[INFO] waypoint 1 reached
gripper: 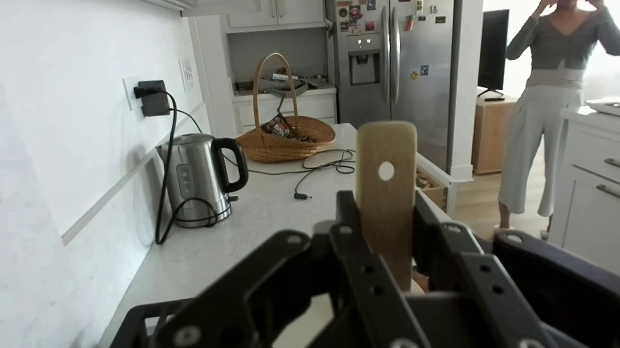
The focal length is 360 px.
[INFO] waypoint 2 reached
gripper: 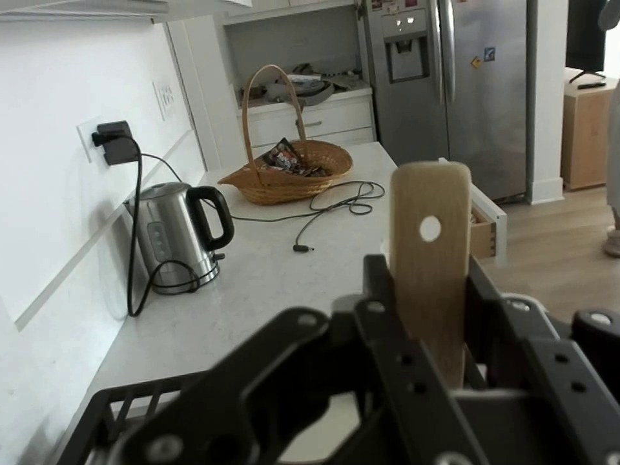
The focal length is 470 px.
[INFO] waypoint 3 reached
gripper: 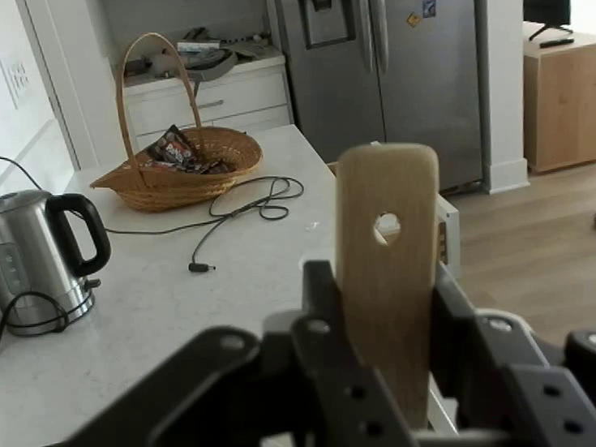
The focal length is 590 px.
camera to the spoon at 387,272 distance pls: 14.8 centimetres
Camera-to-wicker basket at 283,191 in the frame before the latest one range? 121.5 centimetres
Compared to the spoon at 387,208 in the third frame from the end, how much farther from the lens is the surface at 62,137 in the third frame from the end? 36.1 centimetres
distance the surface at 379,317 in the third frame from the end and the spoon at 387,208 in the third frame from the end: 7.1 centimetres
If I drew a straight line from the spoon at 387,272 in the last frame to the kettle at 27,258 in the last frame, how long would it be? 77.9 centimetres
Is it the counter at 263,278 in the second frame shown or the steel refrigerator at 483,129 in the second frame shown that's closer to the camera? The counter
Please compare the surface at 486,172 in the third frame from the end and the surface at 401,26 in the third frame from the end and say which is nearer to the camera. The surface at 401,26 in the third frame from the end
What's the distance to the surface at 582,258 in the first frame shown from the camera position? 162.4 centimetres
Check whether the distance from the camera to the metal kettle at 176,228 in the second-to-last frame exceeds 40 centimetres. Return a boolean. True
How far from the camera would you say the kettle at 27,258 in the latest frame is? 81.5 centimetres
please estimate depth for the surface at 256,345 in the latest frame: 11.9 centimetres
